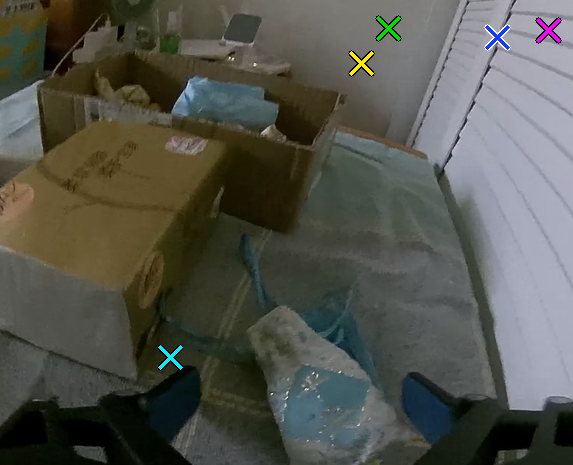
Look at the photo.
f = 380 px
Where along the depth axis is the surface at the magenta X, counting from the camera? Around 24.0 cm.
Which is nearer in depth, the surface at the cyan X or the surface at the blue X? The surface at the cyan X.
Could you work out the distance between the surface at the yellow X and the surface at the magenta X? That's roughly 68.5 cm.
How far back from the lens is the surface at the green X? Roughly 81.7 cm.
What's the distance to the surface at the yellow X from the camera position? About 88.0 cm.
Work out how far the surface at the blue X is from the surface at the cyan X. I'd say 45.3 cm.
